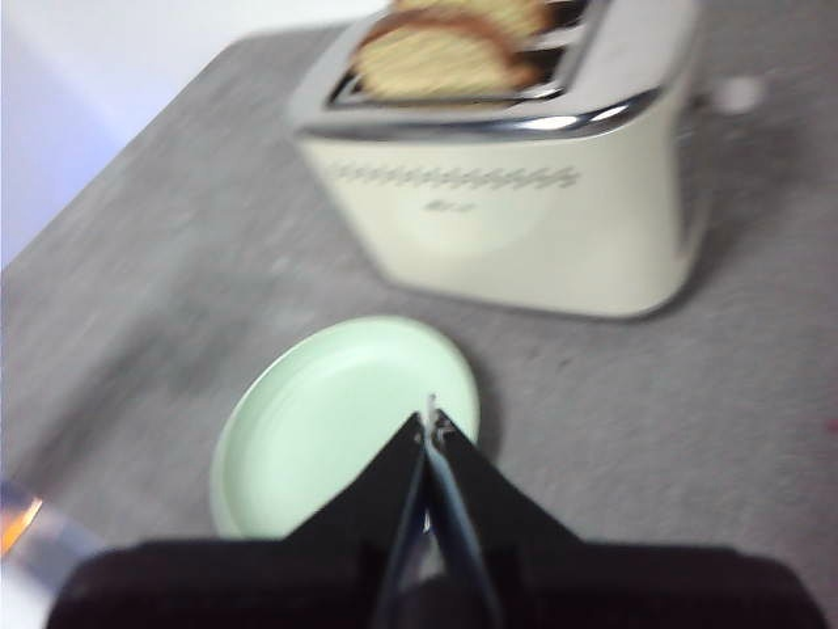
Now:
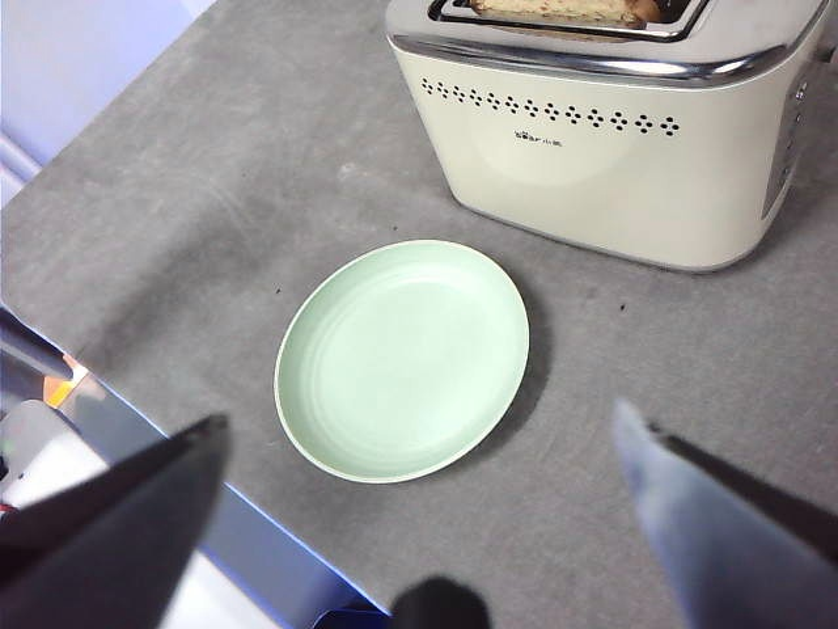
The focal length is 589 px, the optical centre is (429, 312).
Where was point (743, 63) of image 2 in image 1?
[621, 109]
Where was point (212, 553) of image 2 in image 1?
out of view
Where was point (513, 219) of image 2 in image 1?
[446, 290]
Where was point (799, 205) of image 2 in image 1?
[717, 241]
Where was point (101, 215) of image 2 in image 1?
[32, 342]
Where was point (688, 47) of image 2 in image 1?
[568, 101]
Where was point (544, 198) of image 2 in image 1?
[469, 264]
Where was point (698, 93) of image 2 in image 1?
[586, 141]
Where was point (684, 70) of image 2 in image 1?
[569, 122]
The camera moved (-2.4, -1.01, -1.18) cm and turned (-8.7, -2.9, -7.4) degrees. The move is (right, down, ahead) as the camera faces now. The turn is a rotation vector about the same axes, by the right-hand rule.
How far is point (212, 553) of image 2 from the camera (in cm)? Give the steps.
Same point in image 1: out of view, so can't triangulate
Depth ~ 42.7 cm
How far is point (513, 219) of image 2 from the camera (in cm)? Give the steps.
Same point in image 1: (446, 290)
Lens distortion: small
With the camera's turn undone = (446, 290) rotated by (8.7, 2.9, 7.4) degrees = (485, 204)
Parallax in x = 485 - 513 = -28 px
Pixels from centre = 485 - 429 = 56 px
Depth = (focal length * move right - pixels from centre * move ahead) / parallax = (589 * (-2.4) - 56 * (-1.18)) / (-28) = (-1413.6 - (-66.08)) / (-28) = -1347.52 / (-28) = 48.1 cm
